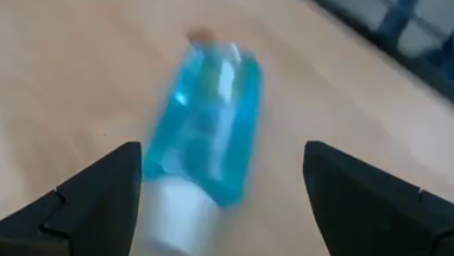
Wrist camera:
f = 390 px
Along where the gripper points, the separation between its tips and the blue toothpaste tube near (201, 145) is 10 mm.
